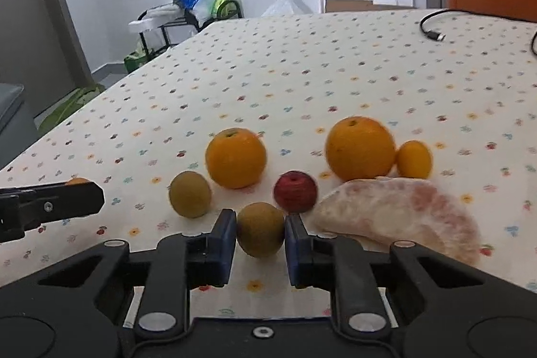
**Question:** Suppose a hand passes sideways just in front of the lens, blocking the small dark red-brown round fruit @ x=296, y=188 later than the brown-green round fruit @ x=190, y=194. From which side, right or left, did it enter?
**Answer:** Left.

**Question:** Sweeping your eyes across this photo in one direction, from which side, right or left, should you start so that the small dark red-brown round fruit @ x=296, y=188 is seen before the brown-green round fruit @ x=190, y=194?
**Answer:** Right.

